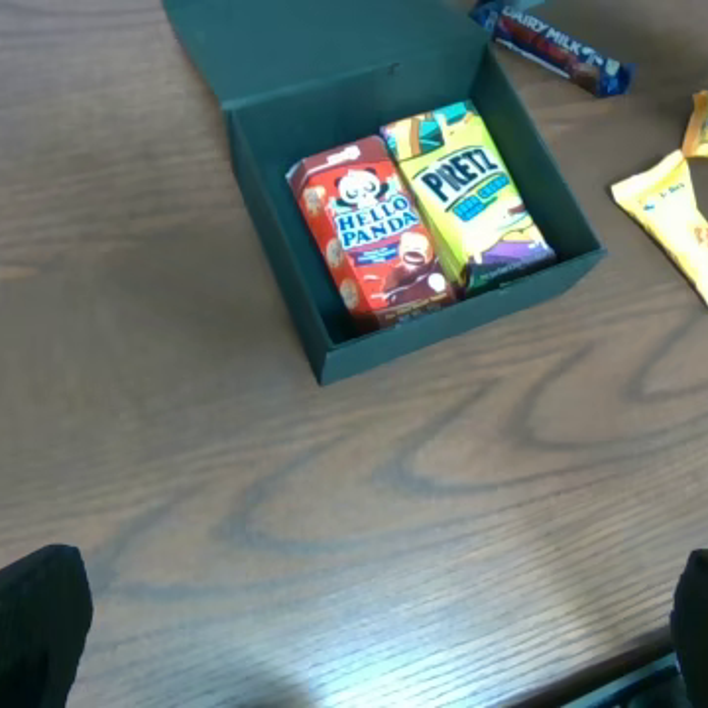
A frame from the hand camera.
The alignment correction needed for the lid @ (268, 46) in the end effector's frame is 7.8 centimetres to the left and 7.0 centimetres up.
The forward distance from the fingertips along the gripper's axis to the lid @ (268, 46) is 43.3 centimetres.
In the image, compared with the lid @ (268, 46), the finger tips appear lower.
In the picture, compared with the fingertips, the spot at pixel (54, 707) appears lower.
